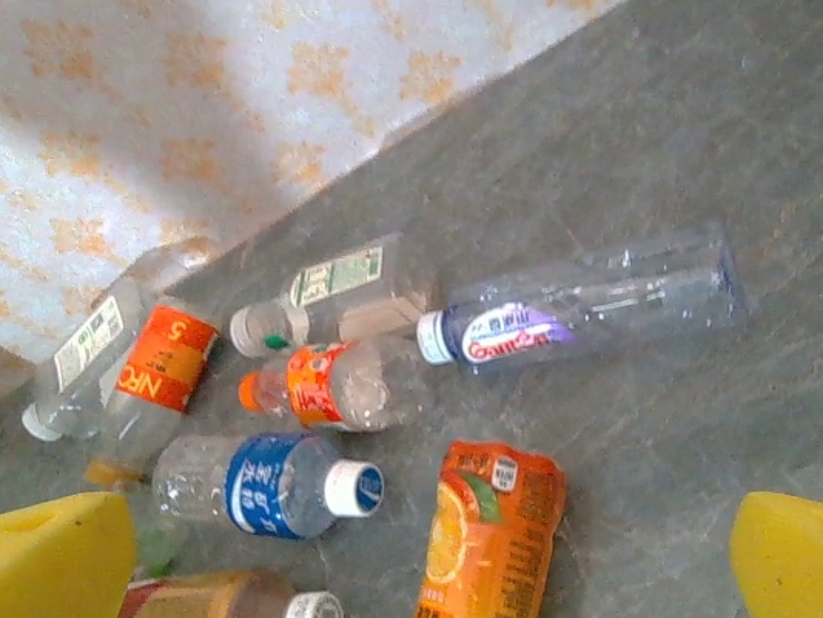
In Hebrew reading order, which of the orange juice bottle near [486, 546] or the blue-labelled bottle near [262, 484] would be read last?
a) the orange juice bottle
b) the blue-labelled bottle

b) the blue-labelled bottle

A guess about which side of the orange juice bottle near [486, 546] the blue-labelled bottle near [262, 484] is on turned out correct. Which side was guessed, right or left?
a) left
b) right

a) left

